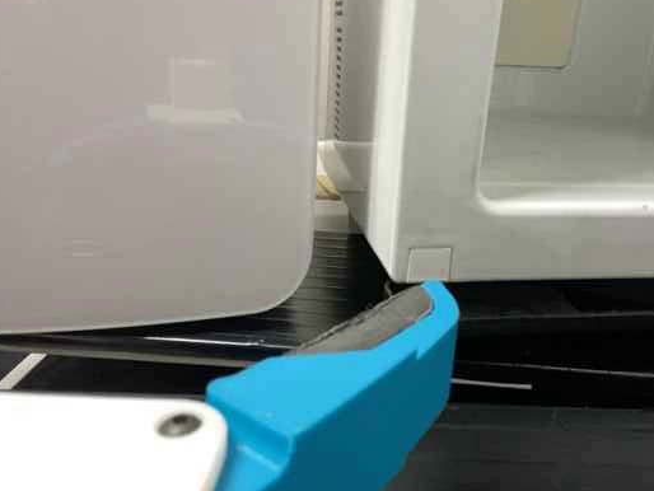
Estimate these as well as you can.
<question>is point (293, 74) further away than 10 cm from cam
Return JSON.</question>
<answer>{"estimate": true}</answer>
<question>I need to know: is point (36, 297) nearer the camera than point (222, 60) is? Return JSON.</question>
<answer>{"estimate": false}</answer>
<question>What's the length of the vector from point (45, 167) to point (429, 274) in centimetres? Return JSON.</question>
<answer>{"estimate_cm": 16.8}</answer>
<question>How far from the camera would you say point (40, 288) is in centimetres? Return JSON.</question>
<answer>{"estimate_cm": 26.9}</answer>
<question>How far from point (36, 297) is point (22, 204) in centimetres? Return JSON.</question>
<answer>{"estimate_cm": 4.5}</answer>
